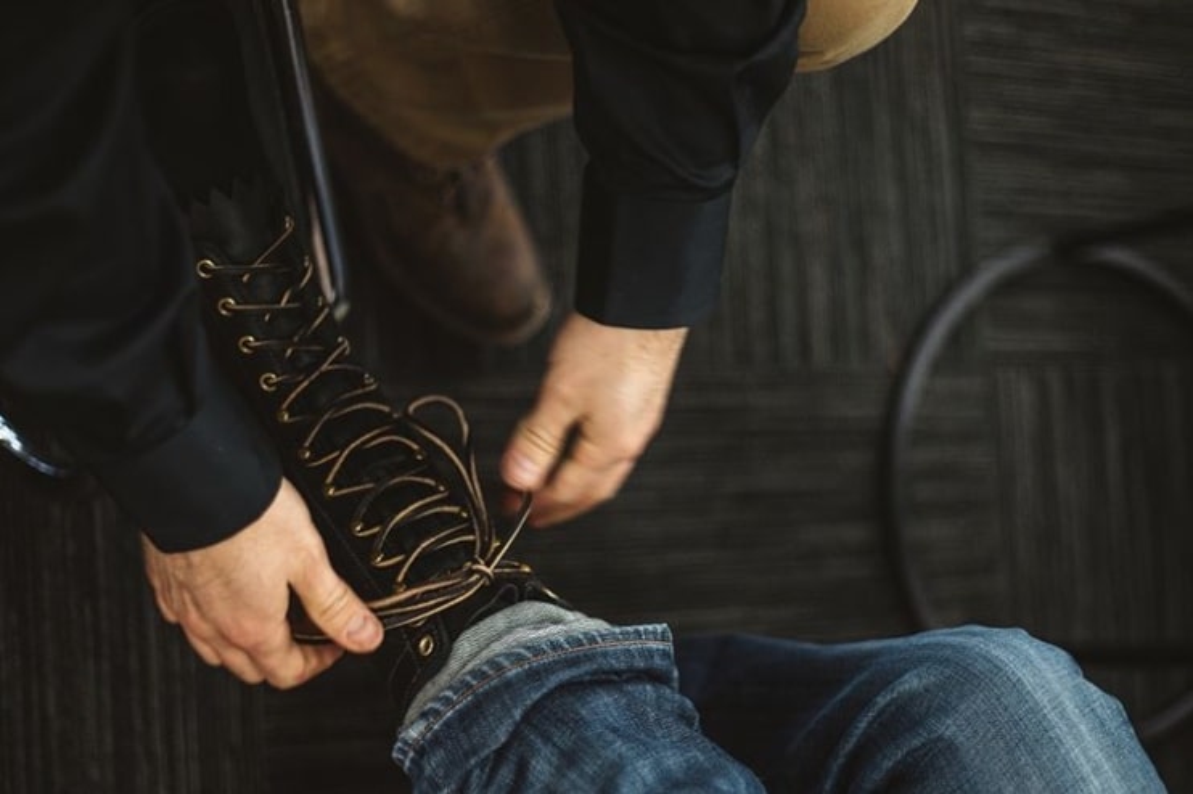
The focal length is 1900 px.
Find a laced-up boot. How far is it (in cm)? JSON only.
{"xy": [356, 446], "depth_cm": 98.0}
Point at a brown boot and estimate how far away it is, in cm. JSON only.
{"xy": [439, 232], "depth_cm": 127.8}
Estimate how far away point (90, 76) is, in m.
0.78
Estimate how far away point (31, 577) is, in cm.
120.9
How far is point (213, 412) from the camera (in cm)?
85.8
